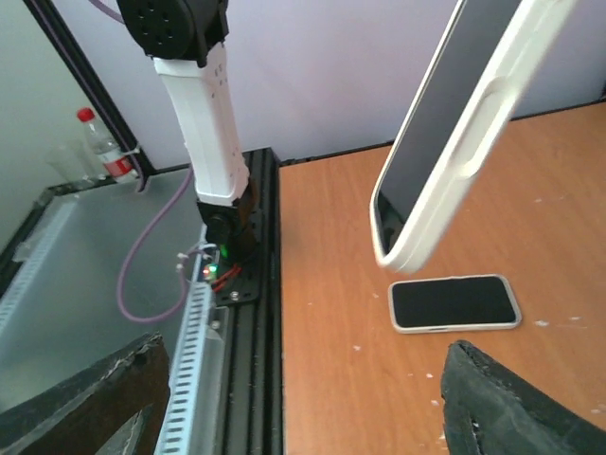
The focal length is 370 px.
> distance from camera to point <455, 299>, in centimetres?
47.7
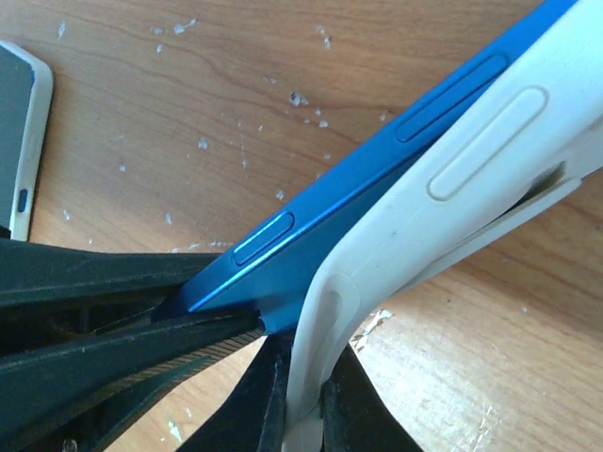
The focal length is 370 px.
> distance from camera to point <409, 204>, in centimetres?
6.2
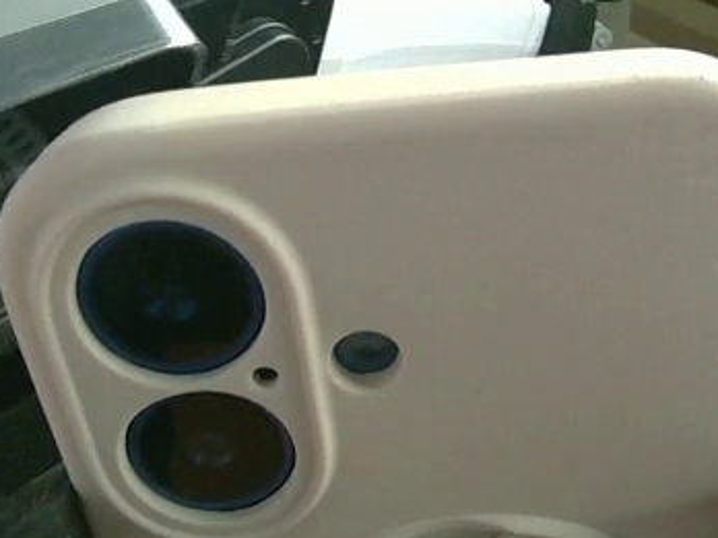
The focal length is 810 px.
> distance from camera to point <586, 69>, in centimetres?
7.0
